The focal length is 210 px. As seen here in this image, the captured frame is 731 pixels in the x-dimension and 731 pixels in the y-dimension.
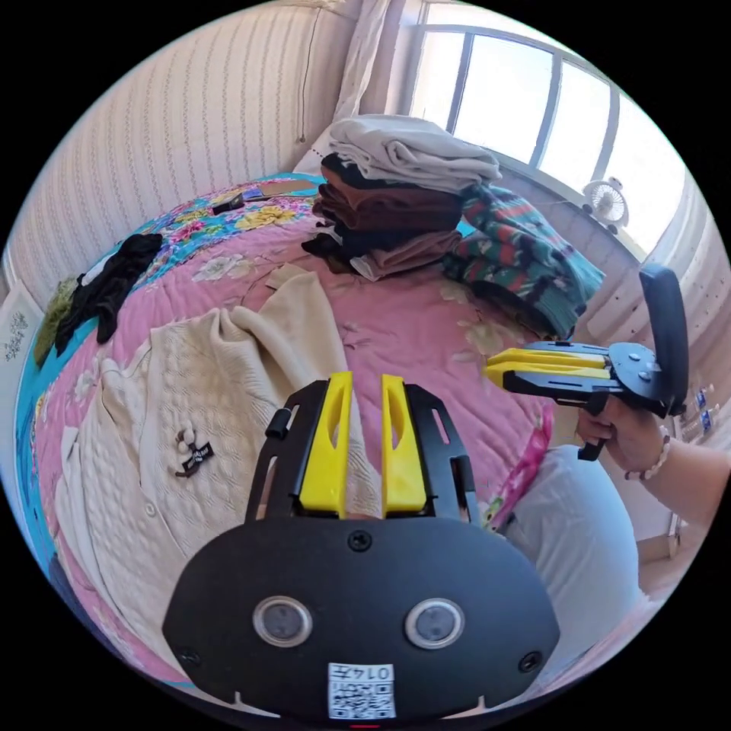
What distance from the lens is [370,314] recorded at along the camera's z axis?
13.21 inches

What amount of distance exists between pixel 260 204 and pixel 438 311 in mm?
842

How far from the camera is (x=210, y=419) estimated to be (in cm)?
21.5

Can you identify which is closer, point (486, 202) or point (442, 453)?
point (442, 453)

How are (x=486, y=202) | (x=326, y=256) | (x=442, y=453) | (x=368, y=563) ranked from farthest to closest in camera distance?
(x=326, y=256) → (x=486, y=202) → (x=442, y=453) → (x=368, y=563)

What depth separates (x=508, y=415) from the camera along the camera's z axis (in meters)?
0.27

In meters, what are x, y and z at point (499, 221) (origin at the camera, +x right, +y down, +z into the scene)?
(0.235, -0.273, 0.285)

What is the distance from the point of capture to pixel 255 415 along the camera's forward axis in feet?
0.66

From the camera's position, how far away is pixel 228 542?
4.0 cm

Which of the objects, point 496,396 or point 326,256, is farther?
point 326,256

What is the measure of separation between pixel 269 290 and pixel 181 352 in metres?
0.19

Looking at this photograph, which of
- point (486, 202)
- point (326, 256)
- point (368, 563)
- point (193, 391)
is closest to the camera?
point (368, 563)

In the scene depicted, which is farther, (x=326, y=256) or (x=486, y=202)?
(x=326, y=256)

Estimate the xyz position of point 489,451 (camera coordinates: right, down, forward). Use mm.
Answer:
(153, 101, 237)

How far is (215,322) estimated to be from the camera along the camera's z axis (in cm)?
24.0

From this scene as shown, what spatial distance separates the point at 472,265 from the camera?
1.232 feet

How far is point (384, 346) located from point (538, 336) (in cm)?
32.6

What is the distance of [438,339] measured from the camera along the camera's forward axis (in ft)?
1.06

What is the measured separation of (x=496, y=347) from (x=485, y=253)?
0.594 feet

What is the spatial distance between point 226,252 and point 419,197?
1.509 feet

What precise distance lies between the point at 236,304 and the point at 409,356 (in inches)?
12.06

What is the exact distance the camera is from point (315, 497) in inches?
2.38

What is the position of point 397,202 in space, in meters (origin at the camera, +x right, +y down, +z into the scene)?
(0.047, -0.276, 0.282)
